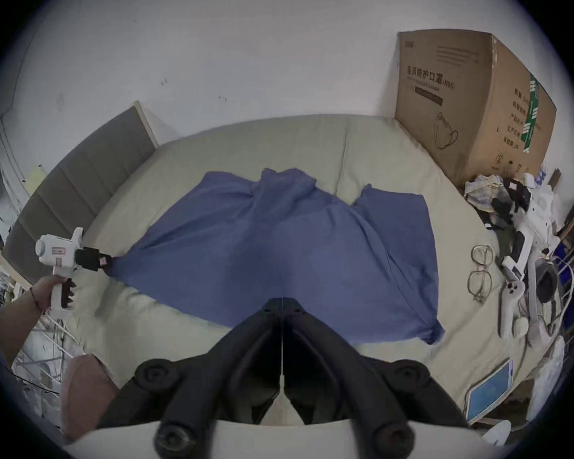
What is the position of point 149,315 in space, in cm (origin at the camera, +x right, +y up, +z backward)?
(-26.9, -17.2, -26.3)

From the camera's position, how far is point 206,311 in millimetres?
267

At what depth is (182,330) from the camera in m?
0.247

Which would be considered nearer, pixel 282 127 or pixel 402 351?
pixel 402 351

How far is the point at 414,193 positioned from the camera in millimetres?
380

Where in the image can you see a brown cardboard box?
[467,105]

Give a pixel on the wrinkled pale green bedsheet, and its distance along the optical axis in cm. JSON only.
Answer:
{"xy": [368, 144], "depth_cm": 54.7}

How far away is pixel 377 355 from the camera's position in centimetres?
19.8

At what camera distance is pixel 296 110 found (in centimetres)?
80.9

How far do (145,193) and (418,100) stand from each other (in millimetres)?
1163

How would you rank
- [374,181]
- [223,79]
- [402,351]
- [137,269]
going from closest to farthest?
[402,351] → [137,269] → [374,181] → [223,79]

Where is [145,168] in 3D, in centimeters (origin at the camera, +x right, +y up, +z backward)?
(-75.4, 32.3, -74.2)

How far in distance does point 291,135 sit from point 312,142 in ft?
0.367

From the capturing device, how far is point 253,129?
2.482ft

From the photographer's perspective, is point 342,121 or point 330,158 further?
point 342,121

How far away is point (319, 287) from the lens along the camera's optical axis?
27.3 cm

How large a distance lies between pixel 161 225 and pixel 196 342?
31.8cm

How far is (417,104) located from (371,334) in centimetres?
83.8

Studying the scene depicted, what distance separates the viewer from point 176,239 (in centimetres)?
36.8
